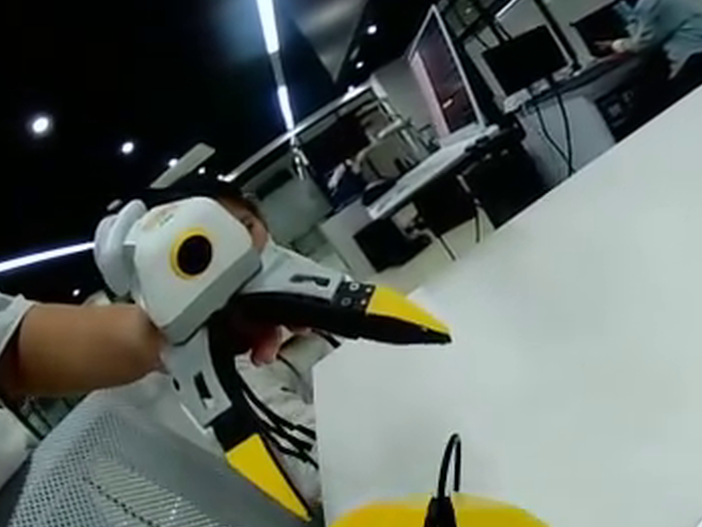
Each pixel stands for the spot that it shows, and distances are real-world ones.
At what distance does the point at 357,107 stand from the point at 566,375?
15.755 feet

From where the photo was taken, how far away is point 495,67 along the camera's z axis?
2.263 meters

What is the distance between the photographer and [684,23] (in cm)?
125.0

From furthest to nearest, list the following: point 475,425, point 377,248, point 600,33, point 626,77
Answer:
1. point 377,248
2. point 600,33
3. point 626,77
4. point 475,425

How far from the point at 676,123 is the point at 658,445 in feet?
1.888

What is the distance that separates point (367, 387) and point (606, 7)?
126.83 inches

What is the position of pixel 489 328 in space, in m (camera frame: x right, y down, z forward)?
(0.119, 0.056, 0.349)

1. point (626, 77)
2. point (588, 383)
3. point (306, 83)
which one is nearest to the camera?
point (588, 383)

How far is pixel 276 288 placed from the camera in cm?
25.2

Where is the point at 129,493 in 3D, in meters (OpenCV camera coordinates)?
(-0.141, 0.132, 0.204)

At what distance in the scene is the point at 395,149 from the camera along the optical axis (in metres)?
4.092

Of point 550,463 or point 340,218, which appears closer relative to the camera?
point 550,463

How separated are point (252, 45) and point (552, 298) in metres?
3.867

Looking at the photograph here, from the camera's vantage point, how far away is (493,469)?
0.208m

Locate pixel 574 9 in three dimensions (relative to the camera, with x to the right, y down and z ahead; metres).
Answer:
(1.853, -2.348, 2.925)

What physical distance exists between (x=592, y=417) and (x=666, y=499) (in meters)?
0.074

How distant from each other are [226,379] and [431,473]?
0.448ft

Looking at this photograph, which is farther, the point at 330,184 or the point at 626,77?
the point at 330,184

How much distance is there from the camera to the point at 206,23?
2803 mm

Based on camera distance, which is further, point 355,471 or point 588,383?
point 355,471

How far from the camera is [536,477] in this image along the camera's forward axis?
0.182 metres

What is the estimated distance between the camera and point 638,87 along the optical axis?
63.76 inches

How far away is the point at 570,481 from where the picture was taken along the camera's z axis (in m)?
0.165
